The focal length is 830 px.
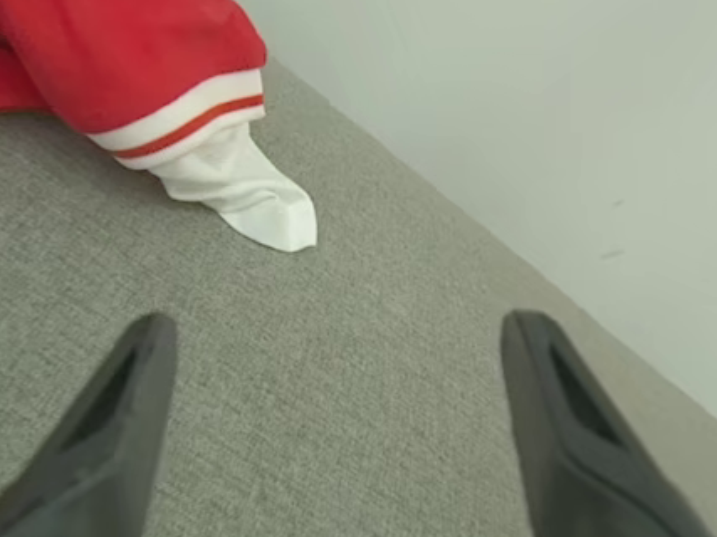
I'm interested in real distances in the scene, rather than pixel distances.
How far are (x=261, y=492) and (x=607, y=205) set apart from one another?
492mm

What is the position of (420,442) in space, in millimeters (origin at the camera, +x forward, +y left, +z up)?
(270, -19, -57)

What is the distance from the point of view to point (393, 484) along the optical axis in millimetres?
249

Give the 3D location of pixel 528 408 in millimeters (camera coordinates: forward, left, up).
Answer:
(93, -19, -16)

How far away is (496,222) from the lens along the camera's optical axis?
655mm

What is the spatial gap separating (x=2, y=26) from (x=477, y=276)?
250mm

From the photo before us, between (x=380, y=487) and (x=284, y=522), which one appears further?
(x=380, y=487)

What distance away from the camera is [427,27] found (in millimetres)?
583

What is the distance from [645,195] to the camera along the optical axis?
636 millimetres

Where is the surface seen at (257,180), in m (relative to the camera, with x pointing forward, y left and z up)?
(0.281, 0.036, 0.030)

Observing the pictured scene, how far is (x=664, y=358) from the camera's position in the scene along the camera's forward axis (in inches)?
27.86

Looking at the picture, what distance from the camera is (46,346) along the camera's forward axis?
0.20 metres

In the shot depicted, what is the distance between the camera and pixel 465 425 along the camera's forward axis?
0.965 feet

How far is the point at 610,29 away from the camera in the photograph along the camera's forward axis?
0.58 metres

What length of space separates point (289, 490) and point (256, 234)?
0.10 metres

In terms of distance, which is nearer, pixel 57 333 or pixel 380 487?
pixel 57 333

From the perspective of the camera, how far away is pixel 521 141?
62.1 centimetres

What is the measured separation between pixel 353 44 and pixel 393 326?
1.118 feet

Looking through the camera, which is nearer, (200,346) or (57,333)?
(57,333)

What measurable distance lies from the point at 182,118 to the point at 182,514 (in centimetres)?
10.9

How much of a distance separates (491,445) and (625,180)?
391mm
